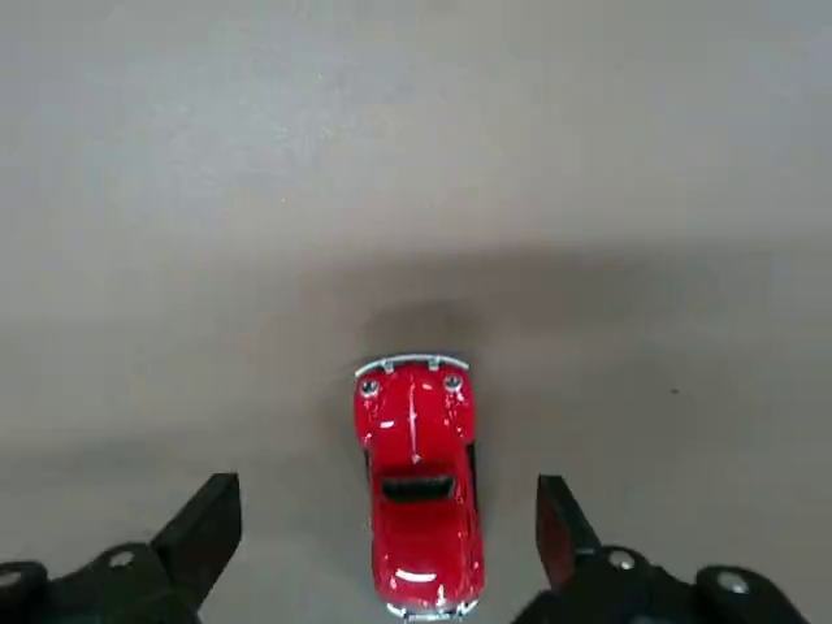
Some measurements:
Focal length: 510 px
Determine if the end effector, advanced 3 centimetres along its pointing direction, would still be short of the red toy car @ [416, 481]. -> nope
